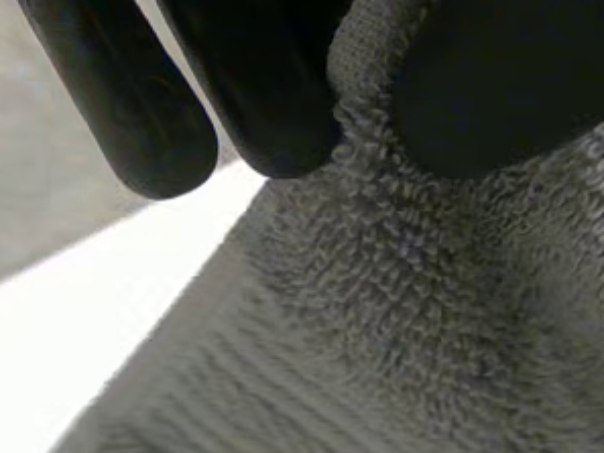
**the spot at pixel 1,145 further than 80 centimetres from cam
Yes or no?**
No.

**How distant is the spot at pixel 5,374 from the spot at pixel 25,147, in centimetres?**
Approximately 18.6 centimetres.

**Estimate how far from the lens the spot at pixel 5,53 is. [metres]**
Approximately 0.564 metres.

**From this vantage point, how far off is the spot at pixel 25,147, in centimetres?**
Approximately 58.6 centimetres.

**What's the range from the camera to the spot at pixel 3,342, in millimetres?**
Approximately 506 millimetres.

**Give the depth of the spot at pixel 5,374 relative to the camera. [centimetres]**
Approximately 46.7 centimetres.

